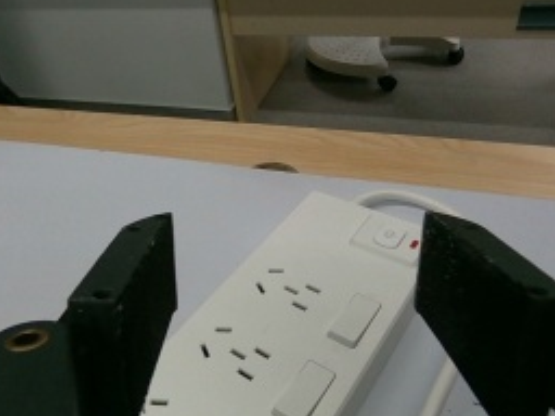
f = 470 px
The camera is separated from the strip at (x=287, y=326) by 0.22 m.
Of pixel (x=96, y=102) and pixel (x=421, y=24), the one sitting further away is pixel (x=96, y=102).
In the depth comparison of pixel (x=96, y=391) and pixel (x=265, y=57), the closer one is pixel (x=96, y=391).
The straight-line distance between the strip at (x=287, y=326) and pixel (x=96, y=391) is 0.16 m.
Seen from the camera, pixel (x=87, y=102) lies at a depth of 1.57 m.
